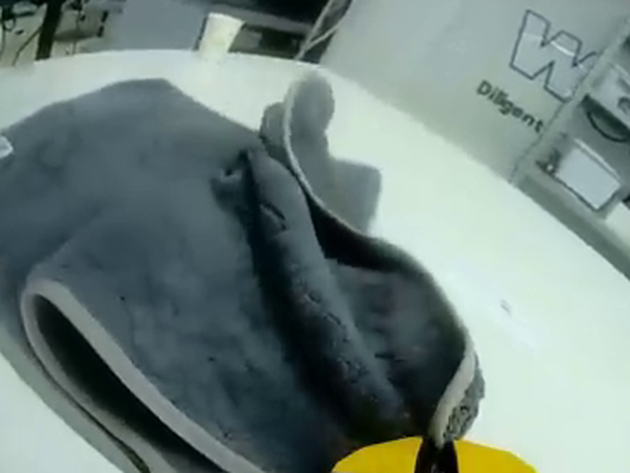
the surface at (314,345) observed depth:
0.16 m
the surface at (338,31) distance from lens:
2.48 m
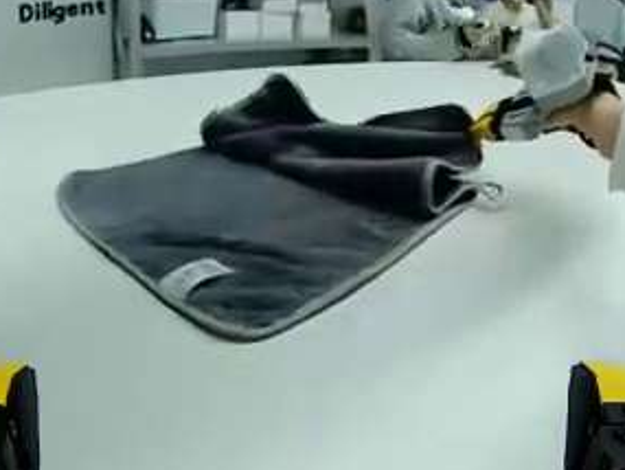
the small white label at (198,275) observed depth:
0.34 m
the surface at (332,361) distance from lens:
0.28 m
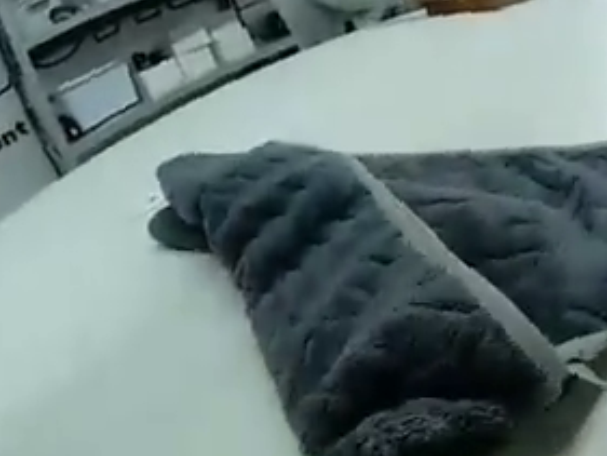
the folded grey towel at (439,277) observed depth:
0.16 m
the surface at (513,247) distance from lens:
0.18 m
